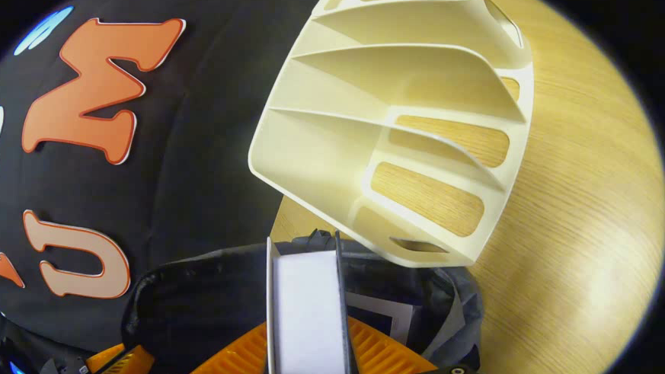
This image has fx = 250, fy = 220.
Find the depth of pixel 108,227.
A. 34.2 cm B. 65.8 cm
A. 34.2 cm
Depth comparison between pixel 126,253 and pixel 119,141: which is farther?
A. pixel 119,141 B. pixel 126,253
B. pixel 126,253
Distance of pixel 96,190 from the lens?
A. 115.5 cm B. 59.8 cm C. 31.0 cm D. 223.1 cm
C. 31.0 cm
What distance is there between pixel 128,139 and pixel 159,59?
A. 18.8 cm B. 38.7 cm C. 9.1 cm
A. 18.8 cm
